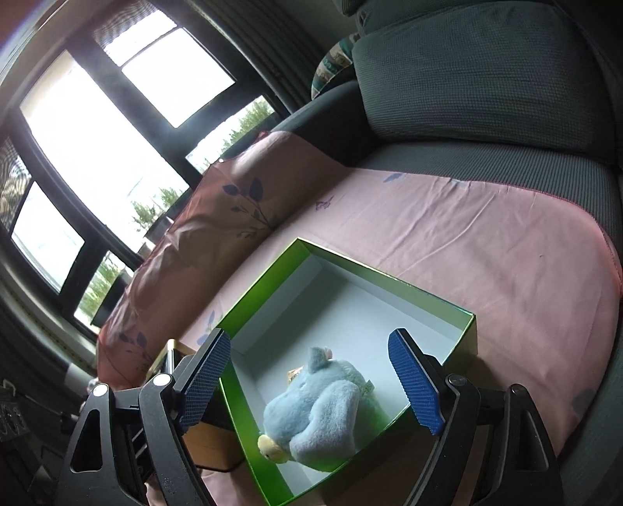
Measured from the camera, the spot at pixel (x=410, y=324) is 22.7 cm away.
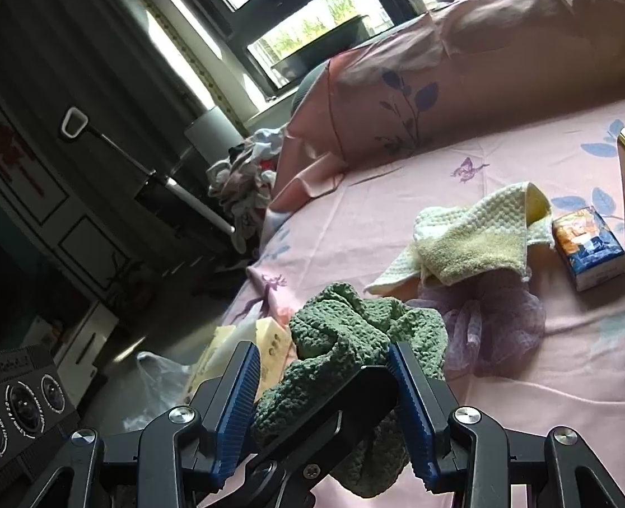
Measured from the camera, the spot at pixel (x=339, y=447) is 8.4 cm away.
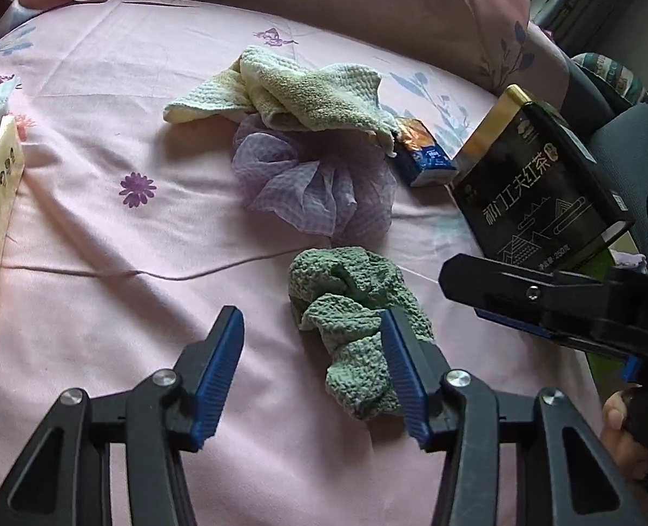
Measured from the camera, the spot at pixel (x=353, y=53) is 38.9 cm away.
